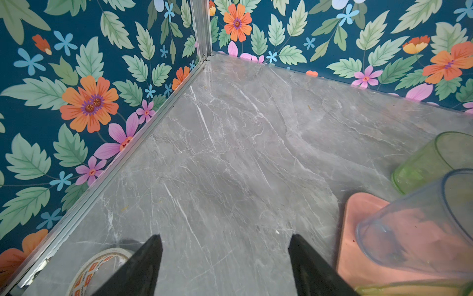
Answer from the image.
end effector lateral offset to the tape roll at x=87, y=268 = 18 cm left
gripper tip distance to the green tumbler at x=416, y=175 = 33 cm
camera-to-tape roll at x=87, y=268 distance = 22 cm
